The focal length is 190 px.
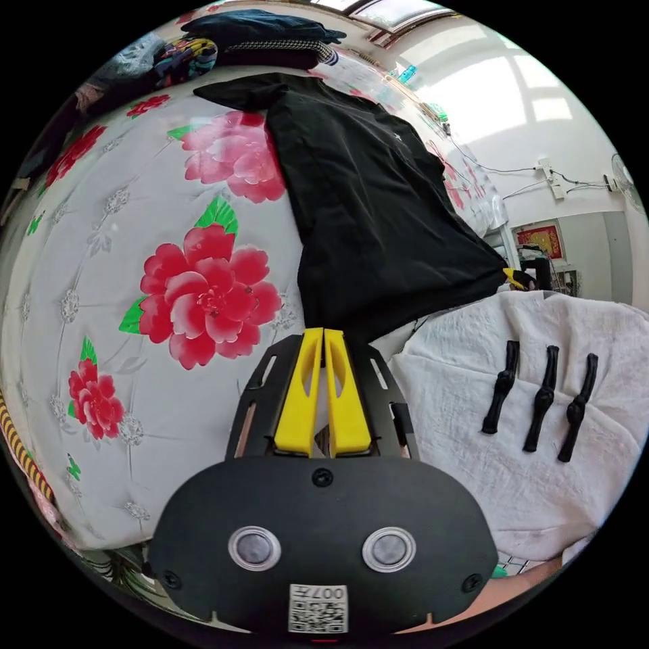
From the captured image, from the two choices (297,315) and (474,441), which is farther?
(297,315)

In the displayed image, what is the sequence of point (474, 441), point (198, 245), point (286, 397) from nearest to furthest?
point (286, 397), point (474, 441), point (198, 245)

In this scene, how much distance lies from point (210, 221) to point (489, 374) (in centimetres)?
29.6

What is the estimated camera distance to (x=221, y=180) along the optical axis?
0.149 meters

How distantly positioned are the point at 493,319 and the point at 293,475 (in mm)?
223

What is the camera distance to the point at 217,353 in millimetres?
153

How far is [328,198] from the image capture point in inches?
7.95

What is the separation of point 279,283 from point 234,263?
0.048 metres

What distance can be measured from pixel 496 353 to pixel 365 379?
14.7cm

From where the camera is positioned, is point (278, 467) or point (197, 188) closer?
point (278, 467)

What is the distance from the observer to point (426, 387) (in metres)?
0.167

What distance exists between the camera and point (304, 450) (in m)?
0.059

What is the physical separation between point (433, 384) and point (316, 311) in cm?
13.8

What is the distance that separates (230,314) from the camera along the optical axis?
0.161m

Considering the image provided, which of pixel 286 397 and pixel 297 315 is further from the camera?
pixel 297 315

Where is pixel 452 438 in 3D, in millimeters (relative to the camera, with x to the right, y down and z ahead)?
(106, 90, 124)

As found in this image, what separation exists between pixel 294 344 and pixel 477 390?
157 millimetres

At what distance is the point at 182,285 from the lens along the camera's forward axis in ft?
0.457

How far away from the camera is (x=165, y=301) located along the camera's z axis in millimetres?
132

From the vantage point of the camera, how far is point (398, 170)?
0.279 m

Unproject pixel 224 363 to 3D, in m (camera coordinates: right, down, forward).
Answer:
(-0.092, 0.029, 0.155)

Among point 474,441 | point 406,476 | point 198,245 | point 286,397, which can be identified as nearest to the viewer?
point 406,476

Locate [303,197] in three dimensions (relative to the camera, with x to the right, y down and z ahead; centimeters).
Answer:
(-2.7, -15.7, 19.2)
